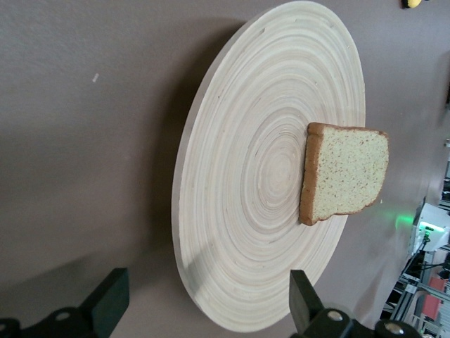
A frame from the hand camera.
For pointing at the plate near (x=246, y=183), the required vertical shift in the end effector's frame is up.
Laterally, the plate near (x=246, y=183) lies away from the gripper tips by 1.1 inches right.
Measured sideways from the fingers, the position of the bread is 6.0 inches right.
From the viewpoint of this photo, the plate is 9.5 inches away.
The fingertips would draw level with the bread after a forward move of 6.4 inches.
